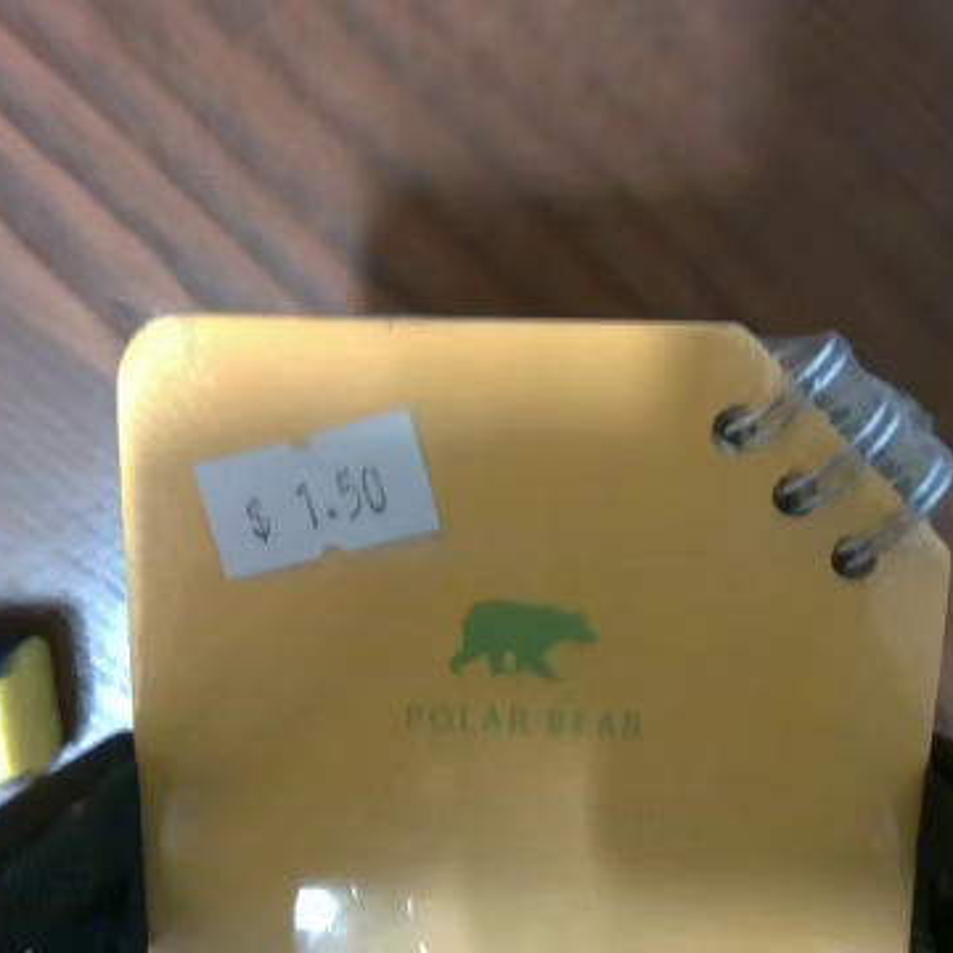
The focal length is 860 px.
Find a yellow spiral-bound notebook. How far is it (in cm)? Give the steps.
Location: (536, 554)
Opposite edges: (133, 631), (940, 641)
Span in the image = sqrt((940 - 133)**2 + (641 - 631)**2) = 807 px
Actual span ~ 7.7 cm
Distance from the camera = focal length * actual span / span in the image = 860 * 7.7 / 807 = 8.2 cm
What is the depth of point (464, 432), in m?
0.080
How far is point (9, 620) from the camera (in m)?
0.135
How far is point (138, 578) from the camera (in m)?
0.081
